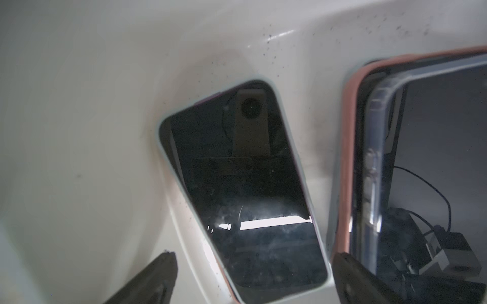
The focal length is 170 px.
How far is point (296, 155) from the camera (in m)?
0.12
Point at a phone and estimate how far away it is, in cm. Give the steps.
Pixel: (237, 184)
Opposite edges: (199, 221), (300, 176)
Span in the image = √((300 - 199)² + (221 - 176)²) = 111 px
True span ≈ 7.9 cm
Distance from the camera = focal length · true span / span in the image = 170 · 7.9 / 111 = 12.1 cm
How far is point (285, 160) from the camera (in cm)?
11.7
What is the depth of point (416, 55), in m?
0.10
